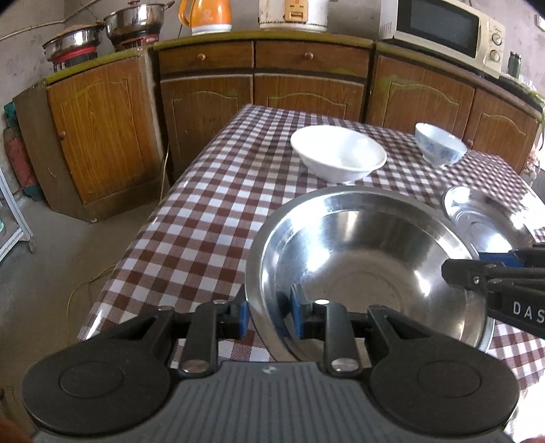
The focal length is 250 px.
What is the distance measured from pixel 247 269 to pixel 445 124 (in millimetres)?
894

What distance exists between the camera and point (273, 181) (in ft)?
1.22

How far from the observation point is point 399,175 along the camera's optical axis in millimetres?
409

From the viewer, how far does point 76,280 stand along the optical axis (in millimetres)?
729

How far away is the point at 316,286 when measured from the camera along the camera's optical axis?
7.06 inches

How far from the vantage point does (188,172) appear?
1.239ft

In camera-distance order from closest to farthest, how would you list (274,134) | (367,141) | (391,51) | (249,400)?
1. (249,400)
2. (367,141)
3. (274,134)
4. (391,51)

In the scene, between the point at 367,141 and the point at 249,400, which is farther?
the point at 367,141

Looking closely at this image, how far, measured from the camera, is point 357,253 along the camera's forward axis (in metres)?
0.19

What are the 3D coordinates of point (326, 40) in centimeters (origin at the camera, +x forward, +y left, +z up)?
(60.2, -16.7, 58.6)

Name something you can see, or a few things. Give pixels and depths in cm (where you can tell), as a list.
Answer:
- orange kettle (206, 15)
- shallow steel plate (487, 214): 33.1 cm
- small blue-patterned bowl (441, 145): 39.5 cm
- microwave (442, 30)
- large steel bowl (368, 258): 19.2 cm
- white bowl (338, 157): 41.3 cm

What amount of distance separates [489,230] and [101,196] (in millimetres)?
1244

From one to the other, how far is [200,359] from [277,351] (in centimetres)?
5.5

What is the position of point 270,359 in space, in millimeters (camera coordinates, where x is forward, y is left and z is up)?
(185, 1, -101)

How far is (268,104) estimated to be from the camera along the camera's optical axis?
78.6 cm

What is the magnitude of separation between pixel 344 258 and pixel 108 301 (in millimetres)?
222

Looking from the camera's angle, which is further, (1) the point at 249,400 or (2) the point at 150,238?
(2) the point at 150,238

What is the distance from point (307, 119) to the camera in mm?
598
